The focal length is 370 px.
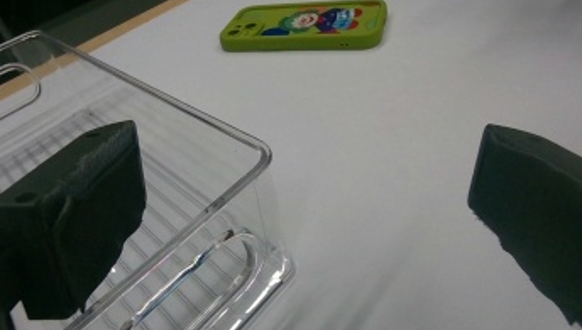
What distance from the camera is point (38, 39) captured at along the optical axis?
0.26 m

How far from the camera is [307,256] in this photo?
17.9 centimetres

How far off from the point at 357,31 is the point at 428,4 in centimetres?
9.7

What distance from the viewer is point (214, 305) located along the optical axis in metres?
0.14

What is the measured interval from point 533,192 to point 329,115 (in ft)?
0.60

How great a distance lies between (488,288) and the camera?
155 millimetres

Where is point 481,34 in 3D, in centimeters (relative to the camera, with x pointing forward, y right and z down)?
(29.6, 15.4, -10.5)

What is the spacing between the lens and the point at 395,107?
248 millimetres

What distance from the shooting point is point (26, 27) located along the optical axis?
4.581 feet

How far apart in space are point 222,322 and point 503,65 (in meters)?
0.25

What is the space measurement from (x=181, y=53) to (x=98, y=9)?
1.51 m

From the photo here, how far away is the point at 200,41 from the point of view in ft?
1.23

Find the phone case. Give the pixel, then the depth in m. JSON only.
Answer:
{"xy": [307, 24], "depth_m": 0.334}

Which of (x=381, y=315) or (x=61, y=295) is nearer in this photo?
(x=61, y=295)

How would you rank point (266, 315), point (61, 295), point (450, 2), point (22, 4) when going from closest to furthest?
point (61, 295), point (266, 315), point (450, 2), point (22, 4)

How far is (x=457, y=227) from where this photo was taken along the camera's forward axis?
0.18m

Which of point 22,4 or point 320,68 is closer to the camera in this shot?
point 320,68

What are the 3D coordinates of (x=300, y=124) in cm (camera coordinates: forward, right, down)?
(25.1, 0.6, -2.8)
